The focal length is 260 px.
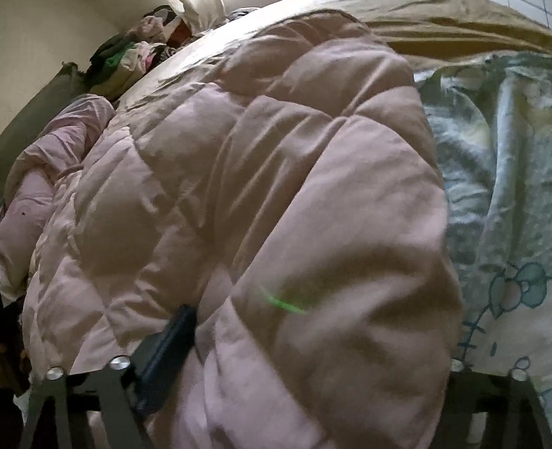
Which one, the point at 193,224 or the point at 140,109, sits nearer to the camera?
the point at 193,224

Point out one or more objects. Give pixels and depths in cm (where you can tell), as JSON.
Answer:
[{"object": "sheet", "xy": [543, 226]}, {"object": "quilt", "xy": [282, 184], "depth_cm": 9.9}]

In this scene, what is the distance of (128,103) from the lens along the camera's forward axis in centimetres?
93.9

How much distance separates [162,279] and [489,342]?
0.149m

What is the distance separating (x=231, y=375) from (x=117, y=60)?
197.3 cm

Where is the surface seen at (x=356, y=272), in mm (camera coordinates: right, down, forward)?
(21, 12, 64)

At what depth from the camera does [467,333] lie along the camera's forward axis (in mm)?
80

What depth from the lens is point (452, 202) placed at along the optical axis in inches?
4.57

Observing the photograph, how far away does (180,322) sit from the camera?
0.091 meters

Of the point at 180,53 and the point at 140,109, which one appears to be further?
the point at 180,53

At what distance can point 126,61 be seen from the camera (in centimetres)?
126.4

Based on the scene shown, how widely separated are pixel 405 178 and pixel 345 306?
4.3 cm

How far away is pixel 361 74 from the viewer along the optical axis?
10.3 cm

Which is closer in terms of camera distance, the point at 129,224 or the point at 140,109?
the point at 129,224

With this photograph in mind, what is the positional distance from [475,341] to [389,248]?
71 mm

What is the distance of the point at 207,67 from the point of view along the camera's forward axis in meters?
0.495

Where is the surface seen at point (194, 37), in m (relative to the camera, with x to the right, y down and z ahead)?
(-0.676, -1.522, 1.611)

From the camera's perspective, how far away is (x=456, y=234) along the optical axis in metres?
0.106
